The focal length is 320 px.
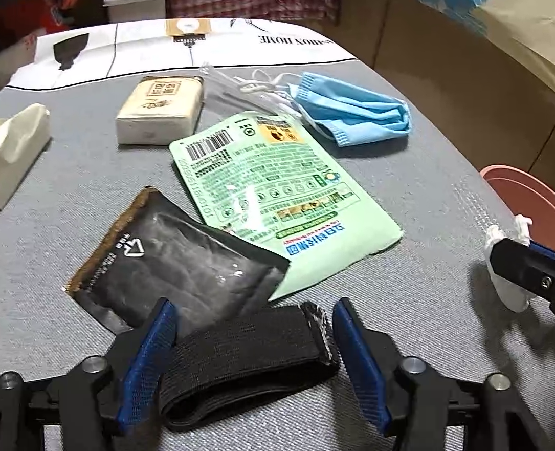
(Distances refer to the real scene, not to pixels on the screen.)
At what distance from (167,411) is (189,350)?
0.024 meters

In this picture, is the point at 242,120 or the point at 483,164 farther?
the point at 483,164

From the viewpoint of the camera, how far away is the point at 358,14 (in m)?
0.849

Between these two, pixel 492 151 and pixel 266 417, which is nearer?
pixel 266 417

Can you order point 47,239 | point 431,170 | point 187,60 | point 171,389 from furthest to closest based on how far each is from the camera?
point 187,60
point 431,170
point 47,239
point 171,389

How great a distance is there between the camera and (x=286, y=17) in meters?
0.979

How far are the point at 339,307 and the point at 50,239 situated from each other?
15.0cm

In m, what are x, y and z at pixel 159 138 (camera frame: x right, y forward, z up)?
(-0.079, 0.196, 0.058)

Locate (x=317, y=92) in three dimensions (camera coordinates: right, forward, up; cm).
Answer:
(3.1, 21.9, 9.8)

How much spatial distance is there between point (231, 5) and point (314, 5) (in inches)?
12.09

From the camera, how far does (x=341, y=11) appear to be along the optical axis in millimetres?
943

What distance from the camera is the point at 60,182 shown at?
16.7 cm

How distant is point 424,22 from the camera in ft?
1.939

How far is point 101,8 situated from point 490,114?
1.144m

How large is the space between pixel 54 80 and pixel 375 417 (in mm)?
405

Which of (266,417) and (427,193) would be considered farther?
(427,193)

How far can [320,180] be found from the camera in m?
0.192

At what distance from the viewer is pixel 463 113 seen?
1.863 ft

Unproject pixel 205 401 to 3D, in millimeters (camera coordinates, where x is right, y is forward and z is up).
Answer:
(-24, 97, -62)

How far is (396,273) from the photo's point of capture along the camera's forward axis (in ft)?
0.510

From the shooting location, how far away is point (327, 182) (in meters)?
0.191

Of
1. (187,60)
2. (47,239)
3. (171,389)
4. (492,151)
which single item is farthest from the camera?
(492,151)

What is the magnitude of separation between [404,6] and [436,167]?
0.710m
